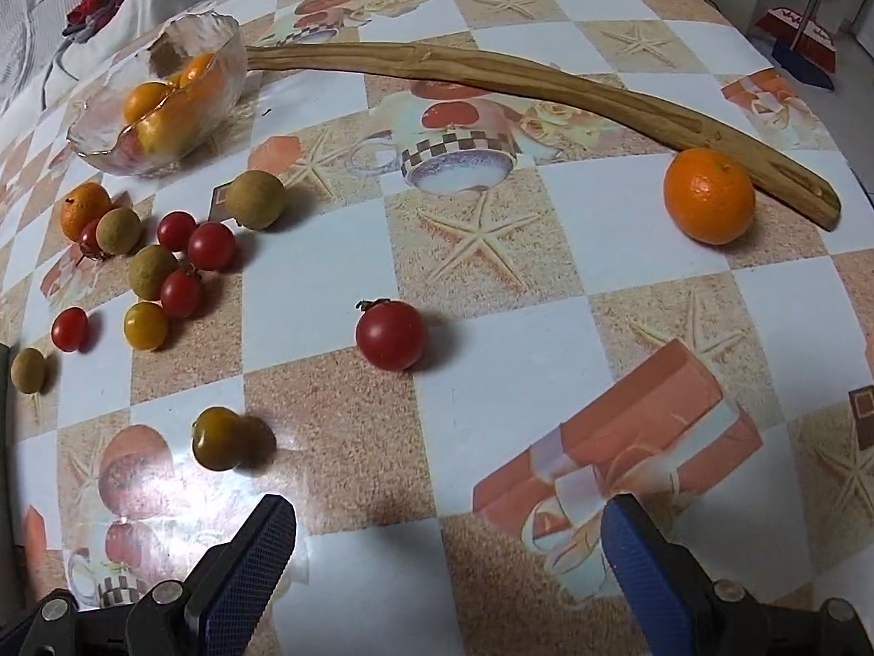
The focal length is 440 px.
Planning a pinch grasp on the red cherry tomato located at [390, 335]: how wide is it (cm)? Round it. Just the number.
2

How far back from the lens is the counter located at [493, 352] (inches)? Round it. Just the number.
6

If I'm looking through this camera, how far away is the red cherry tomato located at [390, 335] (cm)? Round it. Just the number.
13

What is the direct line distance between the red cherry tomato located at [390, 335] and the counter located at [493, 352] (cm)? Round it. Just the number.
4

